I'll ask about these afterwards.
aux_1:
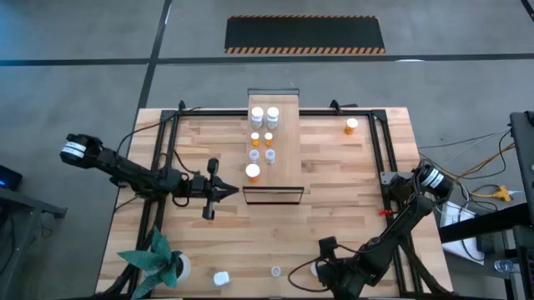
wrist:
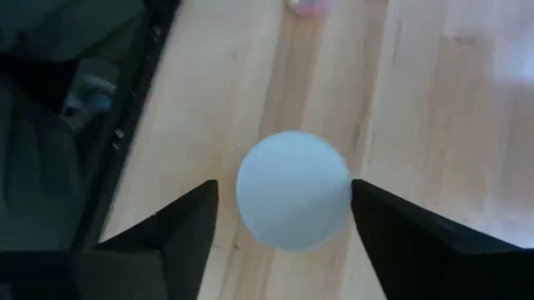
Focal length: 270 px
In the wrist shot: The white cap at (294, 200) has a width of 4.3cm.
